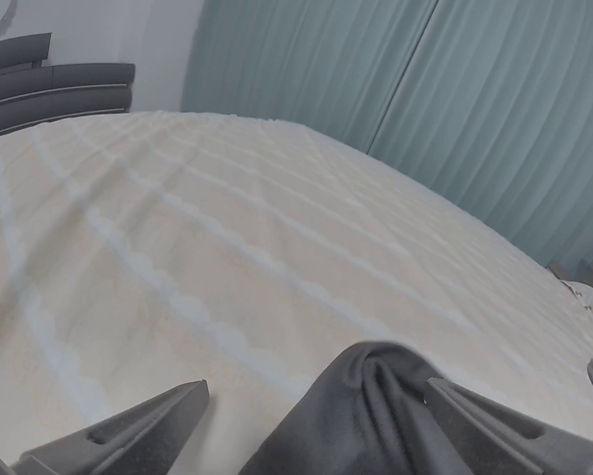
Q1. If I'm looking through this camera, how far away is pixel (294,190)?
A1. 34.1 centimetres

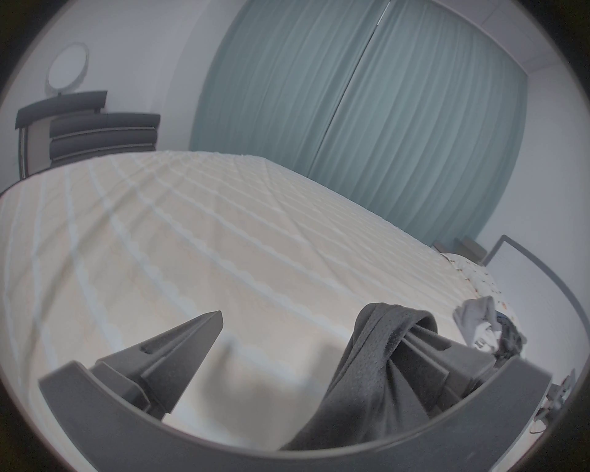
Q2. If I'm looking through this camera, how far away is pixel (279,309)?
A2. 17.7 centimetres

